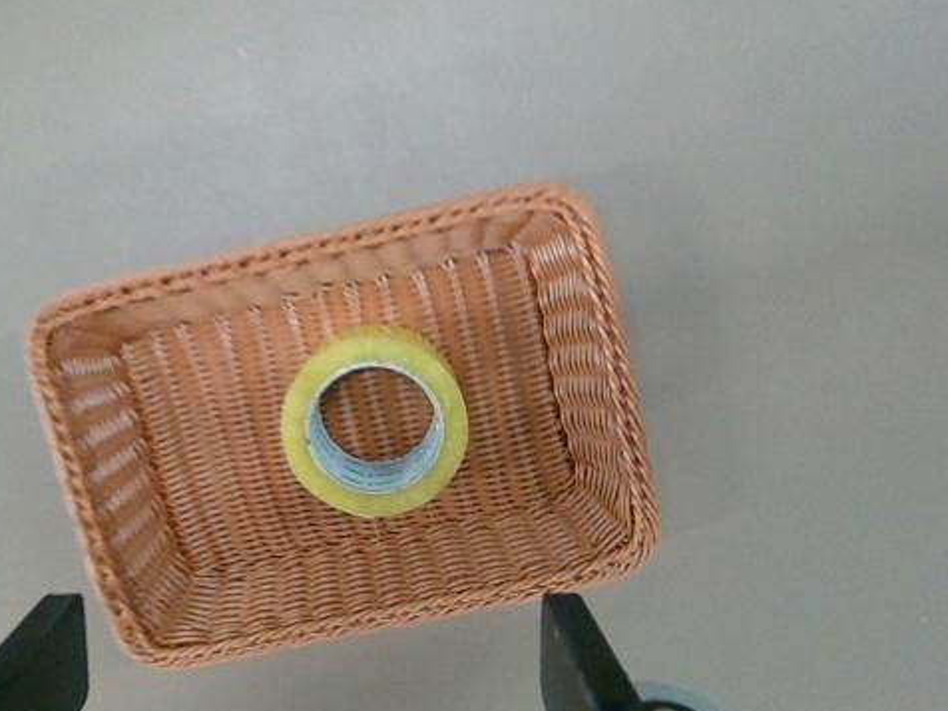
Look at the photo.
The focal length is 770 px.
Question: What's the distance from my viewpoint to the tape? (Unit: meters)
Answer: 0.467 m

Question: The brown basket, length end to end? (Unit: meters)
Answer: 0.339 m

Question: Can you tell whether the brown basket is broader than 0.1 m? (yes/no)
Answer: Yes

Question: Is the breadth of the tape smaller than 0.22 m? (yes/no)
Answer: Yes

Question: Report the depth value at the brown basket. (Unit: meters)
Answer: 0.509 m

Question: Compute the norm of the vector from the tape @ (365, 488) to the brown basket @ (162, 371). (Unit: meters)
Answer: 0.156 m

